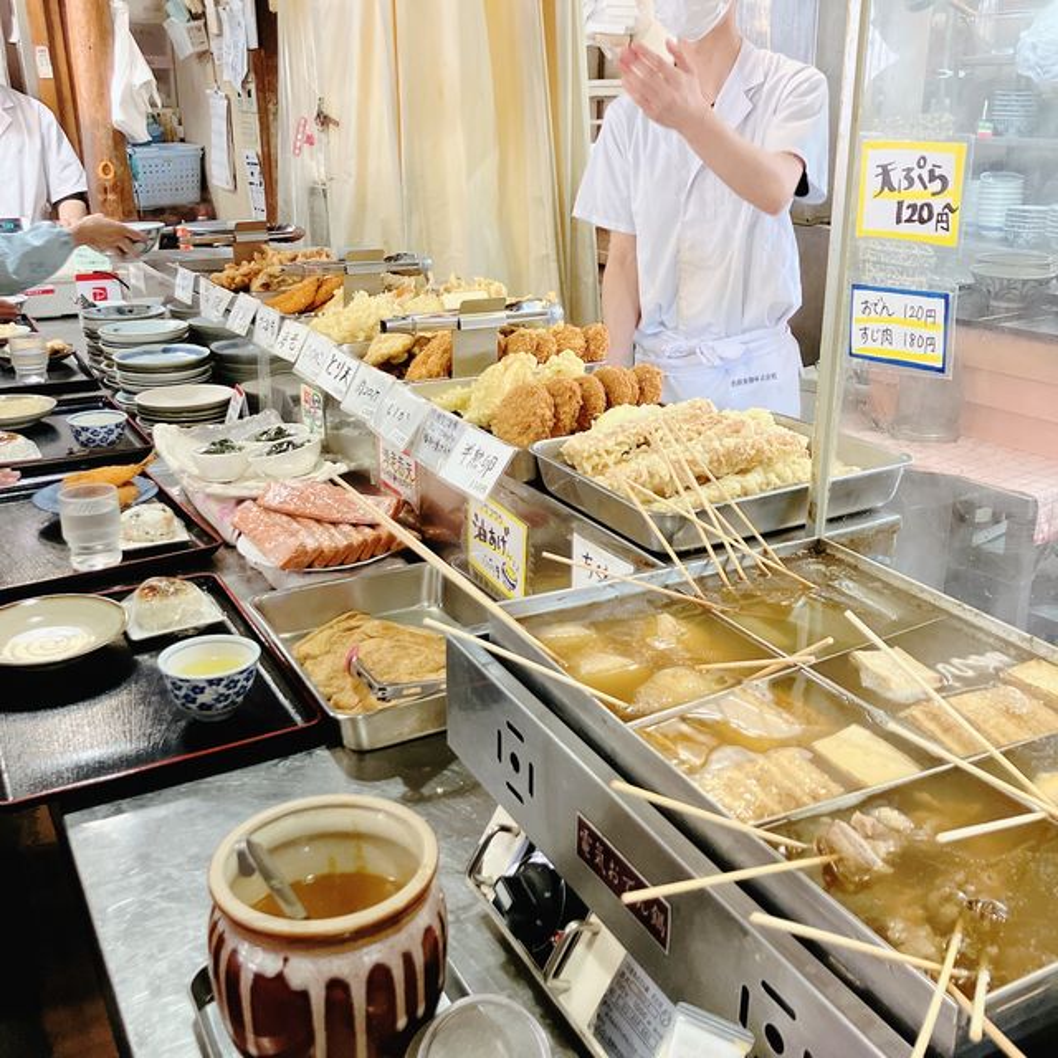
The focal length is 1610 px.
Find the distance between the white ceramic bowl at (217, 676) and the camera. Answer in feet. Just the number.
5.0
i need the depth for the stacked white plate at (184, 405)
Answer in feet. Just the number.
8.1
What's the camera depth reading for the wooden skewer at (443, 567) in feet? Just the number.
3.9
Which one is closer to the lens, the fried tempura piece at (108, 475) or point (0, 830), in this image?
point (0, 830)
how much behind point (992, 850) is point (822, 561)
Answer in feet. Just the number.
1.0
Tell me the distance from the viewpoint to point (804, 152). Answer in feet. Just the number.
7.4
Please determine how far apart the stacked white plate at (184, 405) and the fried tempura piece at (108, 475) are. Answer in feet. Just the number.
1.1
